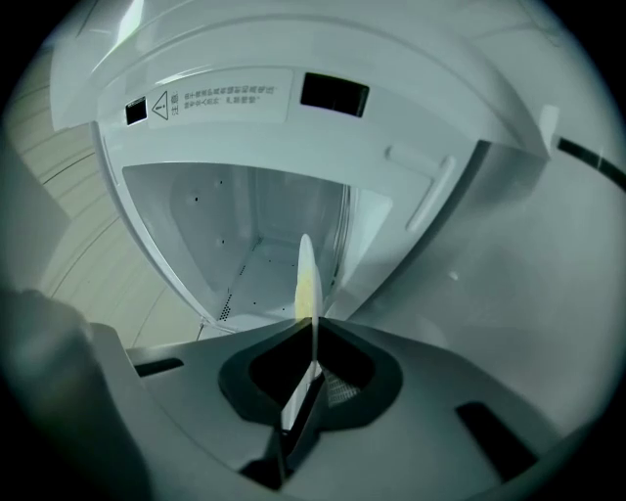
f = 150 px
Could you check which is nearer to the camera, the spot at (x=243, y=134) or the spot at (x=378, y=253)?
the spot at (x=243, y=134)
So how far away from us is the spot at (x=195, y=272) in this picture in cm?
about 16.3 centimeters
How far from the camera would you say the spot at (x=182, y=269) is in cm?
about 13.8 centimeters
So which is further, the spot at (x=252, y=299) or the spot at (x=221, y=245)?
the spot at (x=252, y=299)
Range to the spot at (x=259, y=181) in cm?
about 31.6 centimeters
